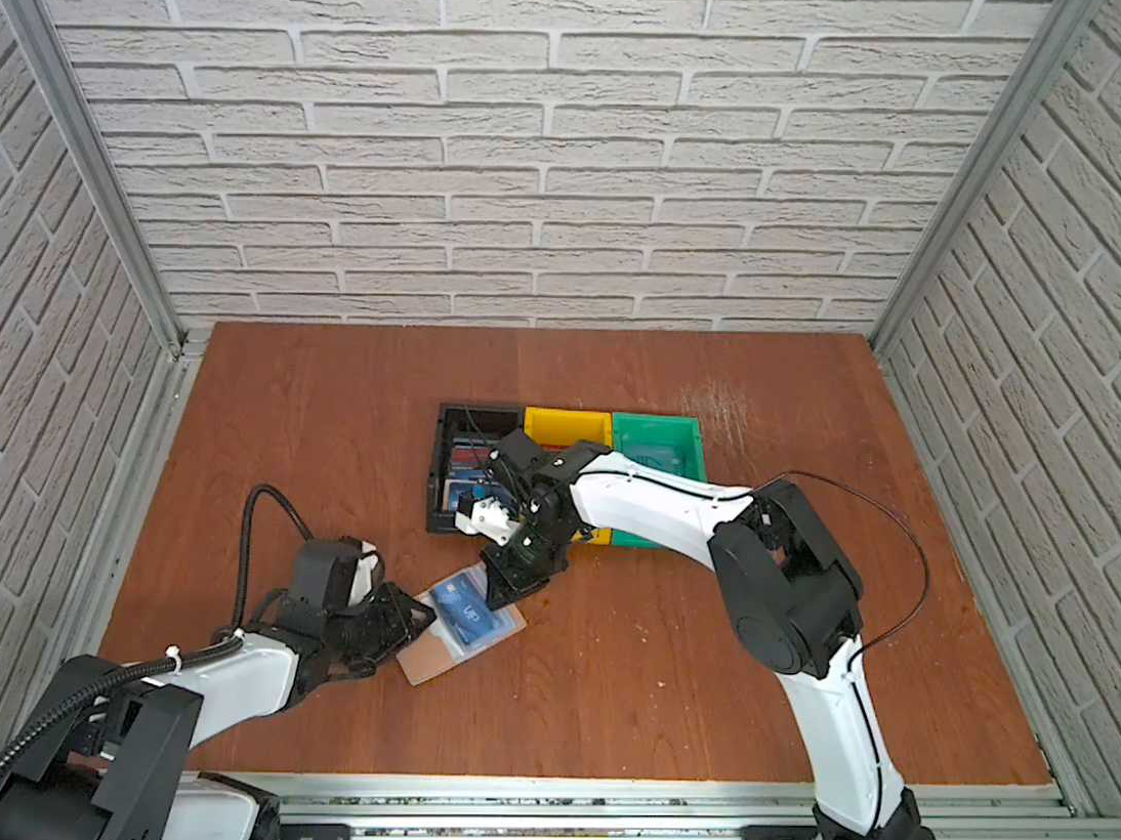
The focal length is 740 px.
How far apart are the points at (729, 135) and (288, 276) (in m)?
0.694
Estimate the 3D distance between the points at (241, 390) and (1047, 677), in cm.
116.5
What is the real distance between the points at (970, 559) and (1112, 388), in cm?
33.5
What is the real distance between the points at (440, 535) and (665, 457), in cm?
34.4
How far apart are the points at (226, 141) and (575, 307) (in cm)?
58.6
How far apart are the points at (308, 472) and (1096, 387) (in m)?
0.983
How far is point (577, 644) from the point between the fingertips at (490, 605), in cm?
11.7
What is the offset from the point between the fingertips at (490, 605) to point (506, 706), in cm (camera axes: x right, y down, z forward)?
2.0, 10.0, -6.4
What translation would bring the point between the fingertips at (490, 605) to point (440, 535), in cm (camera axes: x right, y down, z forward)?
-6.8, -7.8, 6.5
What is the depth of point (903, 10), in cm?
88.9
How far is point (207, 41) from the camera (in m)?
0.910
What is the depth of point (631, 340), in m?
1.258
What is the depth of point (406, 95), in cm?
96.5
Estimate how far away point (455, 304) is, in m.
1.244
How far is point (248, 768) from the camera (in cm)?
81.2
